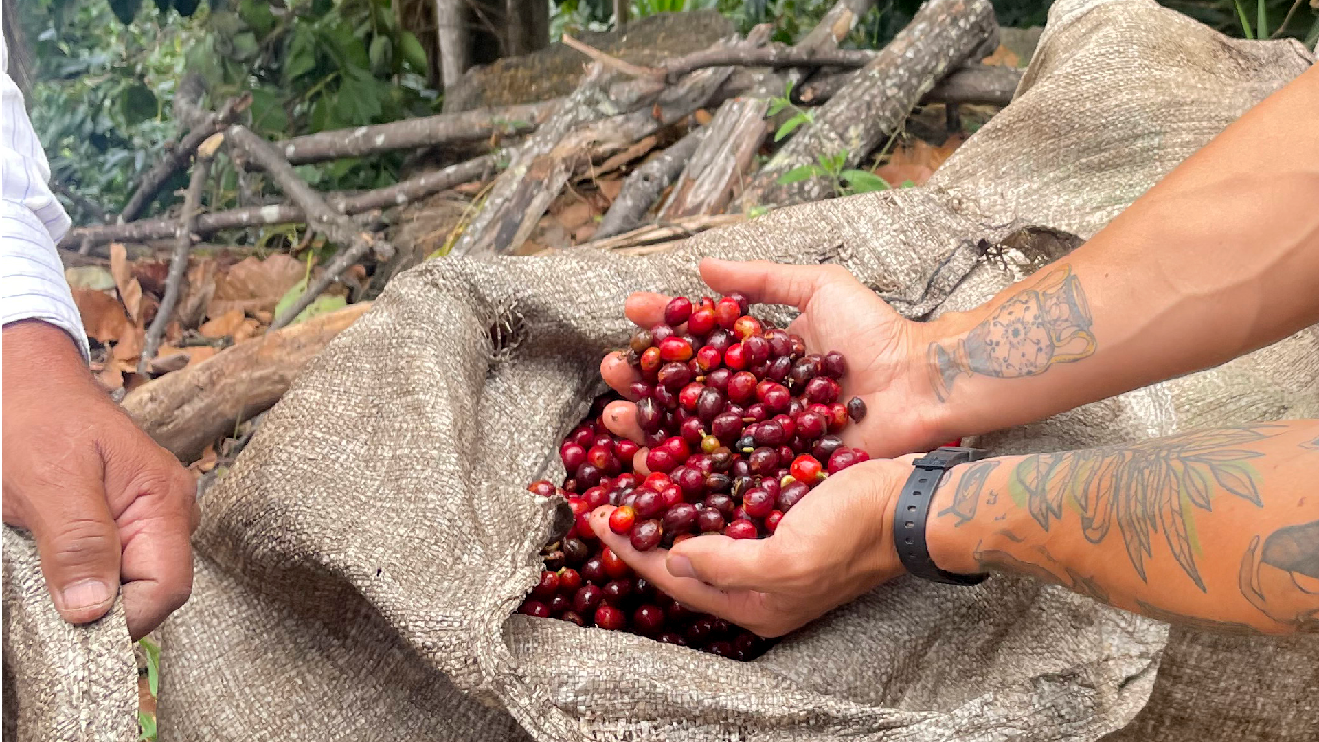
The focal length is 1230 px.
The camera is separated from the dry twig at pixel [180, 253] by 116.3 centimetres.
Out of the cut log at pixel [289, 210] and the black watch at pixel [921, 514], the one further from the camera is the cut log.
Between the point at [1170, 465] and the point at [319, 470], the greater distance from the camera belongs to the point at [319, 470].
Between the point at [1127, 50] and the point at [896, 437], the one lying at greater depth is the point at [1127, 50].
The actual distance between the cut log at pixel [289, 210] and the black watch at pixel [921, 514] is close to 84.9 centimetres.
Going straight from the point at [1170, 465] to the dry twig at pixel [180, 253] covers 94.0 centimetres.
